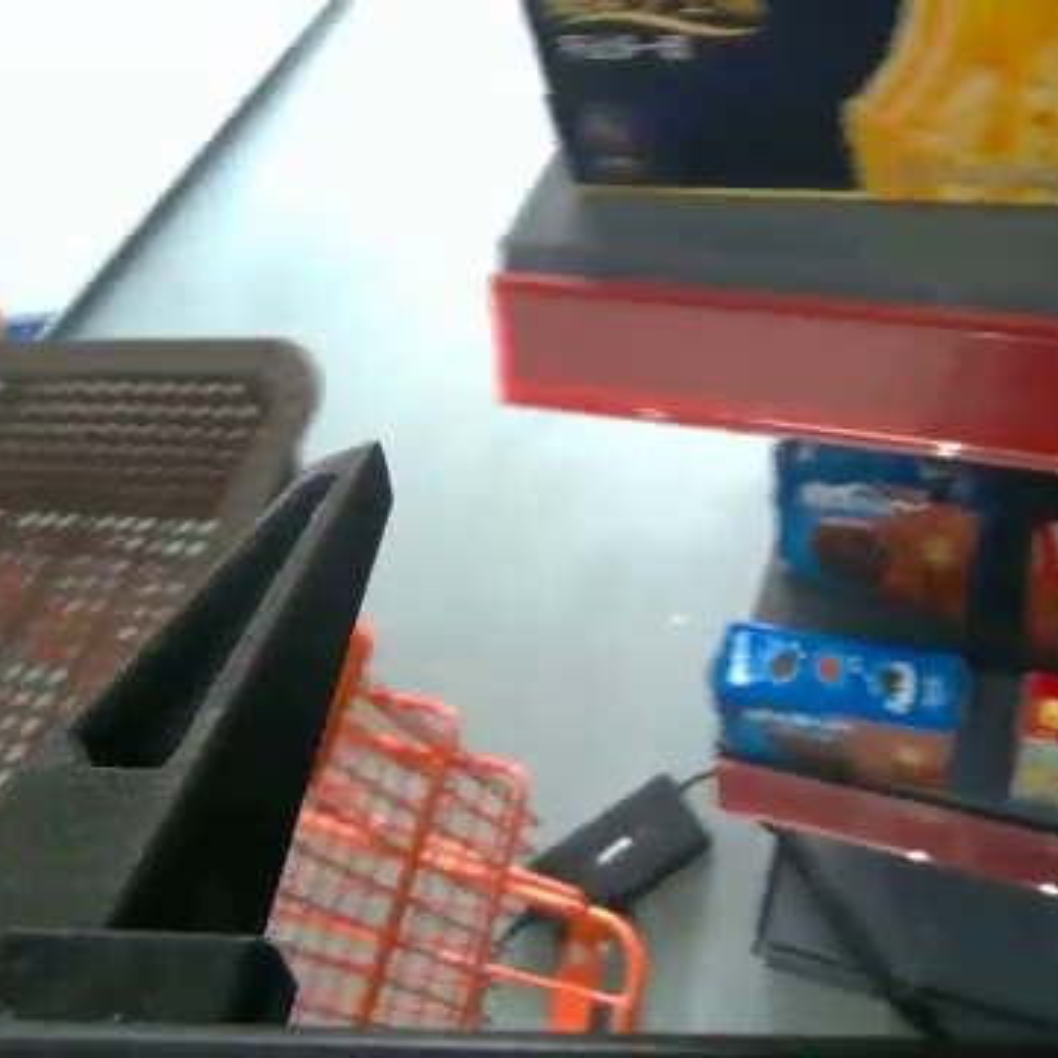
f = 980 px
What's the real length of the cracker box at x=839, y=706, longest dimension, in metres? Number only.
0.129
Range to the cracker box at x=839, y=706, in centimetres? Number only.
52.7
